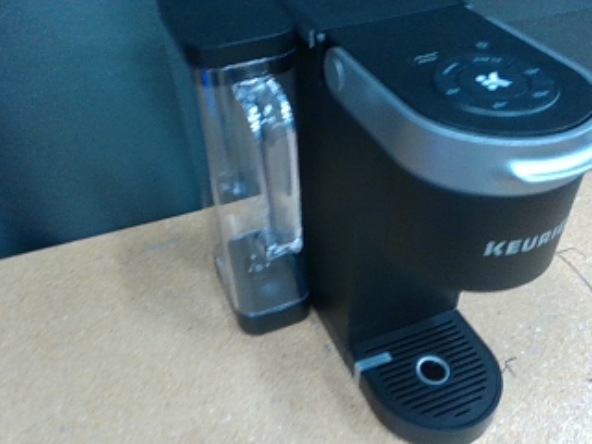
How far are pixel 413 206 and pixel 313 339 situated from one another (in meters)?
0.271

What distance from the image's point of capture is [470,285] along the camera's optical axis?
339mm

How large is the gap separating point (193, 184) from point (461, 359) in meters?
0.372

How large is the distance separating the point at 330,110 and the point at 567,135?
15.7 cm

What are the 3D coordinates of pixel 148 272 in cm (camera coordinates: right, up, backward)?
(-17.4, -5.7, -63.1)

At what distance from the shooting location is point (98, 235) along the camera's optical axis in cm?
67.9

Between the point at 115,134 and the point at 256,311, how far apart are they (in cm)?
24.9

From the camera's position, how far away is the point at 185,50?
371mm

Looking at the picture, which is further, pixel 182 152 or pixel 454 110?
pixel 182 152

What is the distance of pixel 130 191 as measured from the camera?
0.663 m

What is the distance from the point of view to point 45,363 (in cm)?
54.5

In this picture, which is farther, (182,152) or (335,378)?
(182,152)

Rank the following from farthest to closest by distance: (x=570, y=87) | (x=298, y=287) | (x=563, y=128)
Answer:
1. (x=298, y=287)
2. (x=570, y=87)
3. (x=563, y=128)

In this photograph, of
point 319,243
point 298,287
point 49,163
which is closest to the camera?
point 319,243

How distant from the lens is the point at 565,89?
30.7 centimetres

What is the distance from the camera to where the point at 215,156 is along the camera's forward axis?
0.417 metres

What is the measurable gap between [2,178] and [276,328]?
13.04 inches

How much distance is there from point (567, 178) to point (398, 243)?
0.348ft

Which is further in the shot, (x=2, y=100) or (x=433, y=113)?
(x=2, y=100)

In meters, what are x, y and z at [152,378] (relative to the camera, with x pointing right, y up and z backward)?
(-0.142, -0.146, -0.530)

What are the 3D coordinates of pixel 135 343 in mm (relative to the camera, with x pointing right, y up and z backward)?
(-166, -120, -560)

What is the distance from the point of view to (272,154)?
0.378 metres

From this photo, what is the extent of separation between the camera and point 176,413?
1.647 ft
